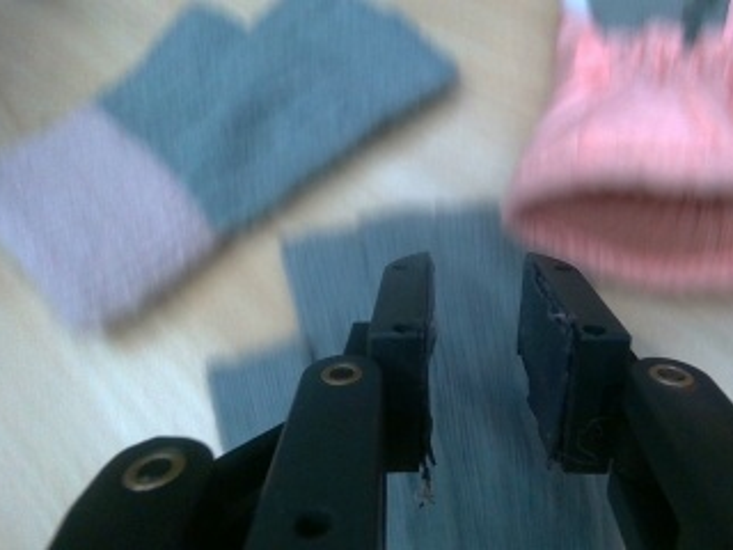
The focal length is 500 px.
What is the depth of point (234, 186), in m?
0.162
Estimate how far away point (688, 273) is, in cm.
13.7
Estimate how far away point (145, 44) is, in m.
0.211
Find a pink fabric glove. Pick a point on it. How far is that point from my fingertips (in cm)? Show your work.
Where the fingertips would meet: at (466, 312), depth ≈ 11.2 cm
Pink fabric glove: at (715, 170), depth ≈ 10.6 cm
Forward = object depth − fingertip depth = 10.6 − 11.2 = -0.6 cm
Right of the fingertips ≈ 5.3 cm
Down from the fingertips ≈ -3.1 cm
Total distance = √(forward² + right² + down²) = √((-0.6)² + 5.3² + (-3.1)²) = 6.2 cm
